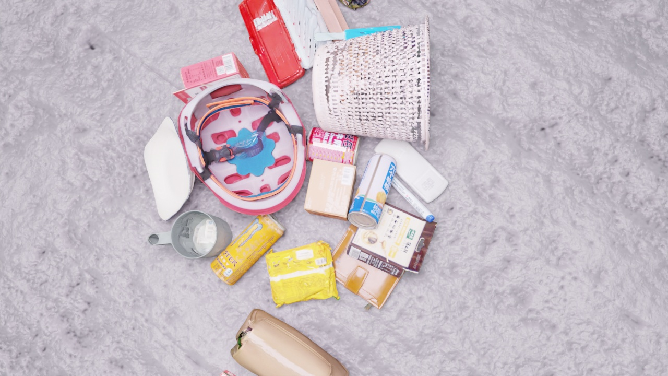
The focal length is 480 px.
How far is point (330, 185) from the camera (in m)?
0.833
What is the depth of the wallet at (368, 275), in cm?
88.1
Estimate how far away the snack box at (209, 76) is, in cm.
90.6
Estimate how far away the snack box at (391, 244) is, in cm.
85.1
